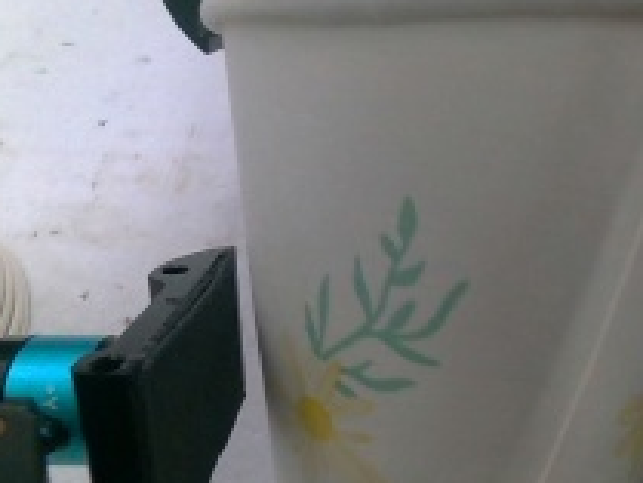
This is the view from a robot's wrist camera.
Give me the range from the camera to the point at <4, 426>. [cm]
6.7 cm
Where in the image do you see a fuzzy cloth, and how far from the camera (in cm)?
I don't see the fuzzy cloth anywhere in the frame.
how far away is the cup seen at <463, 333> from the camera in this shot
[cm]
6.1 cm
